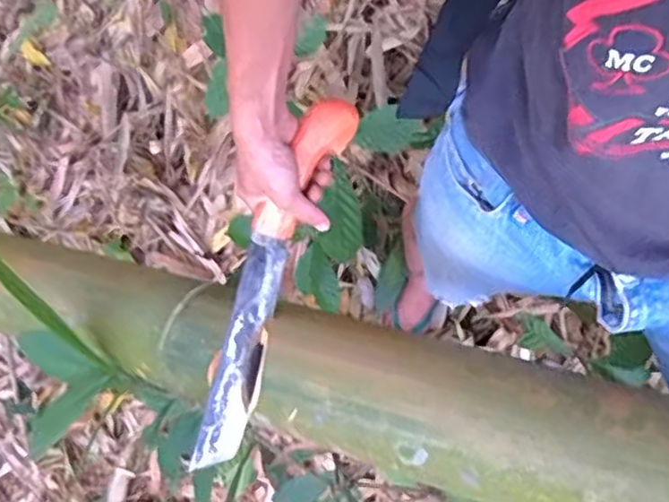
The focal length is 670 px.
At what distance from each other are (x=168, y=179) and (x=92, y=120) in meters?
0.285

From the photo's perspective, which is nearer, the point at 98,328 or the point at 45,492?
the point at 98,328

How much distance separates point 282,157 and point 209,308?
0.214m

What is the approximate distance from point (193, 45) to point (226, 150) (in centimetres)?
27.0

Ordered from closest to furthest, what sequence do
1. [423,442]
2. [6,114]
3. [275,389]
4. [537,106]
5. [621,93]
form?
1. [621,93]
2. [537,106]
3. [423,442]
4. [275,389]
5. [6,114]

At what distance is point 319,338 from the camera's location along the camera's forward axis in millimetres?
666

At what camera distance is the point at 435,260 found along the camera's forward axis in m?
0.816

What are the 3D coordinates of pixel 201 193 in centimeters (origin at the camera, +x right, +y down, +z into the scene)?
(-33.9, -14.8, 172.8)

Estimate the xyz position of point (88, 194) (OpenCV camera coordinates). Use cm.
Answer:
(-70.1, -16.2, 192.4)

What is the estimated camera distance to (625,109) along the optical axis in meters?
0.310

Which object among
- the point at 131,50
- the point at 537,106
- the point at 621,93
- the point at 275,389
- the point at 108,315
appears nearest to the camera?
the point at 621,93

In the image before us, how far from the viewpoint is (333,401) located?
0.631 meters

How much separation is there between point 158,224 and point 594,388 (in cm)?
137.0

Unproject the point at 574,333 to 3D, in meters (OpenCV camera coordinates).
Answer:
(0.412, 0.142, 1.156)

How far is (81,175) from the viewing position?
6.295ft

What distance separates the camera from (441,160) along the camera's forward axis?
1.999ft

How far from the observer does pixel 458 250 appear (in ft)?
2.294

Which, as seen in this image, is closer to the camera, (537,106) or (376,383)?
(537,106)

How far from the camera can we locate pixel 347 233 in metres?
0.963

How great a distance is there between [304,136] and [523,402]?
1.001 feet

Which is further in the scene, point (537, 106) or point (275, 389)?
point (275, 389)

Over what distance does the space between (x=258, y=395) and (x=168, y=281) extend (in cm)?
18.4

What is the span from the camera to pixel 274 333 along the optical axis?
0.682 metres
